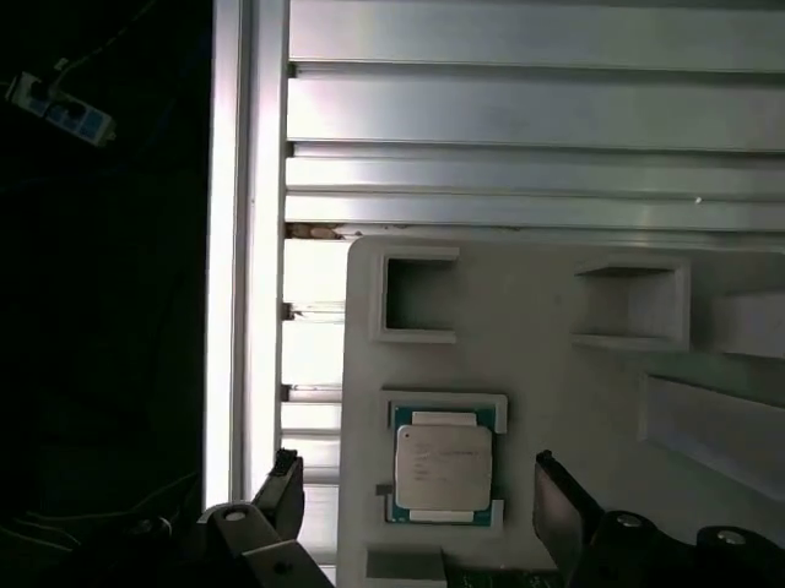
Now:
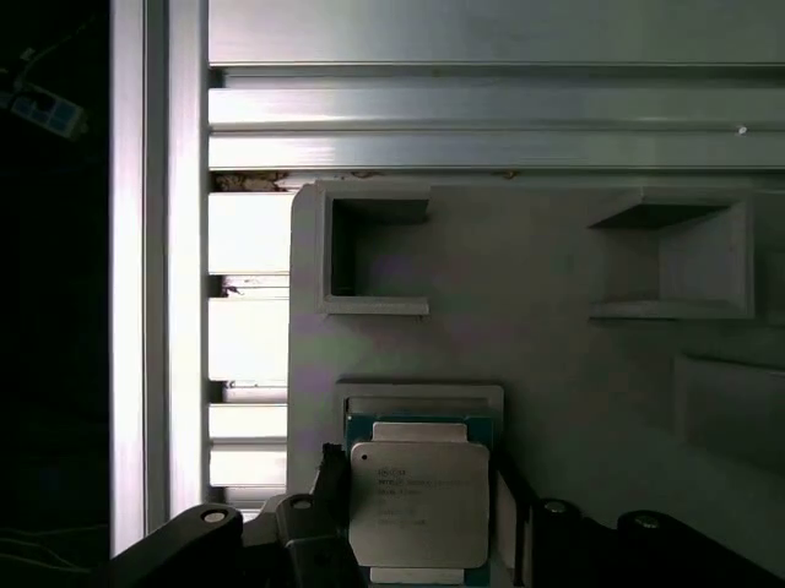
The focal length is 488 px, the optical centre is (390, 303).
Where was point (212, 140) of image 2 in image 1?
[288, 198]
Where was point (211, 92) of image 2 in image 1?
[288, 161]
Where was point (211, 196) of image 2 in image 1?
[286, 242]
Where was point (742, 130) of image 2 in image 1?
[698, 200]
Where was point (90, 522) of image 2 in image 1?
[110, 508]
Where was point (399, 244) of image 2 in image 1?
[430, 283]
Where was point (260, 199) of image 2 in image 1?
[324, 245]
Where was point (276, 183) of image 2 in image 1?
[334, 230]
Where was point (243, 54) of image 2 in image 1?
[312, 132]
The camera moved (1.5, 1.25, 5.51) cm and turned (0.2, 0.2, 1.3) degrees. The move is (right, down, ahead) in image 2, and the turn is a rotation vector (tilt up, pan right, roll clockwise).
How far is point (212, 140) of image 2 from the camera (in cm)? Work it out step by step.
Same point in image 1: (288, 198)
Lens distortion: small
Corrected for the turn = (288, 198) rotated by (-0.2, -0.2, -1.3) degrees = (284, 202)
Disparity in x = 284 - 212 = 72 px
Pixels from centre = 284 - 390 = -106 px
Depth = (focal length * move right - pixels from centre * move ahead) / disparity = (488 * 1.5 - (-106) * 5.51) / 72 = (732 - (-584.06)) / 72 = 1316.06 / 72 = 18.3 cm
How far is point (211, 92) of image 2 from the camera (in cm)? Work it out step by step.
Same point in image 1: (288, 161)
Lens distortion: small
Corrected for the turn = (288, 161) rotated by (-0.2, -0.2, -1.3) degrees = (283, 165)
Disparity in y = 165 - 92 = 73 px
Pixels from centre = 165 - 303 = -138 px
Depth = (focal length * move down - pixels from centre * move ahead) / disparity = (488 * 1.25 - (-138) * 5.51) / 73 = (610 - (-760.38)) / 73 = 1370.38 / 73 = 18.8 cm
